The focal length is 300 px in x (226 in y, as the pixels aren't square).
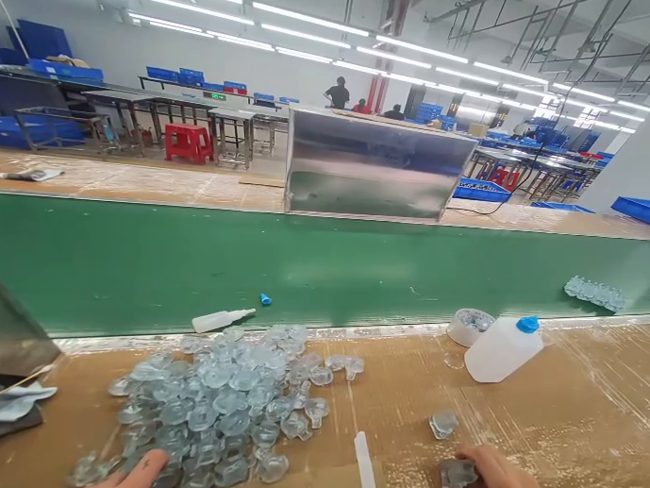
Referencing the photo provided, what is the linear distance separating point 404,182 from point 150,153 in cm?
393.3

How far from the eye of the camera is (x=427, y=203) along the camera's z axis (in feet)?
3.445

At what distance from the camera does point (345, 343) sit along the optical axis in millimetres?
512

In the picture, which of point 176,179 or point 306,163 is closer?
point 306,163

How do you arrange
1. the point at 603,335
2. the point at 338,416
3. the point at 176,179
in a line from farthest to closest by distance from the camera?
the point at 176,179 > the point at 603,335 > the point at 338,416

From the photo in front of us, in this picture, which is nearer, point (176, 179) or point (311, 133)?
point (311, 133)

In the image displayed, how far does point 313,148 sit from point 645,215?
238.6cm

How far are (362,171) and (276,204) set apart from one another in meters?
0.351

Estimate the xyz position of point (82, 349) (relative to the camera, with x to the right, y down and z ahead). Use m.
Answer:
(-0.350, 0.208, 0.498)

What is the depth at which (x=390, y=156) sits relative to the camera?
92.9 cm

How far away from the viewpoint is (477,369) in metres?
0.442

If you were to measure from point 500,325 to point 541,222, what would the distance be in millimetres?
1284

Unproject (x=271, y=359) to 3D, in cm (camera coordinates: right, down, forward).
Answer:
(-7.4, 21.8, 43.2)

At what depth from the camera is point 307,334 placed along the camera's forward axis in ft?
1.715

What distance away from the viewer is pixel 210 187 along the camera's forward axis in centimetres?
120.1

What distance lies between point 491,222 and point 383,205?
0.572m

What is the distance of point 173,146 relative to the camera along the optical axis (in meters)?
3.804

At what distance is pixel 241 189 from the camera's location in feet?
3.984

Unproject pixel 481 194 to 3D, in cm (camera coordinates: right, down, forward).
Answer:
(134.3, -56.5, 235.8)

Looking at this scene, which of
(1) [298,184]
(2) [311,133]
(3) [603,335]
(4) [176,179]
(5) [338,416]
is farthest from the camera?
(4) [176,179]

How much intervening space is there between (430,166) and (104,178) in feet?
3.623

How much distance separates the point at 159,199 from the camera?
3.298 ft

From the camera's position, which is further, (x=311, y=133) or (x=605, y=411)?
(x=311, y=133)
